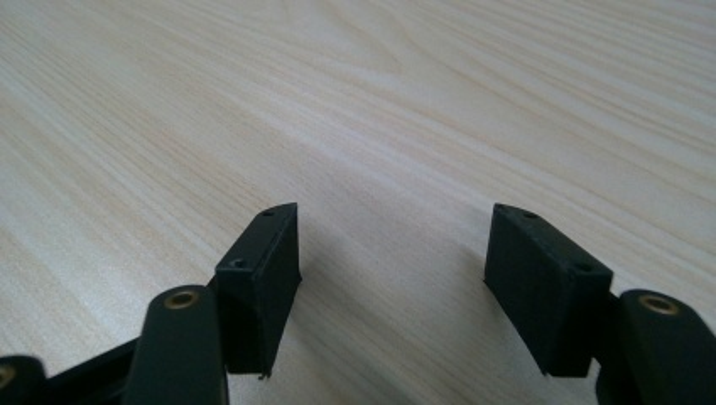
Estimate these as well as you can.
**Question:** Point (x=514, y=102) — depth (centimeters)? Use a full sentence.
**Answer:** The camera sees point (x=514, y=102) at a depth of 14.1 centimeters.

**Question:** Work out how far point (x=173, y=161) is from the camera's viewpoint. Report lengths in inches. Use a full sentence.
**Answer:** The camera sees point (x=173, y=161) at a depth of 5.1 inches.

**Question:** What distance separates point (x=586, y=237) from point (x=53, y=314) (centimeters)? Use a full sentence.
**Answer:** Measured point to point, point (x=586, y=237) and point (x=53, y=314) are 16.2 centimeters apart.

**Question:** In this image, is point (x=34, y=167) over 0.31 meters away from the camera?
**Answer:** No.

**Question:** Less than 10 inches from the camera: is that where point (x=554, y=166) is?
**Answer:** Yes.

